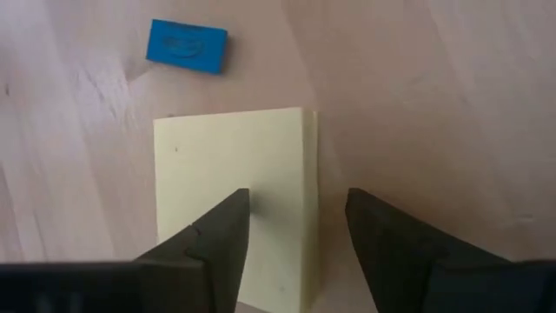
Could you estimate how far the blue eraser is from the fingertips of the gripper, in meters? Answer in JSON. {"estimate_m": 0.09}
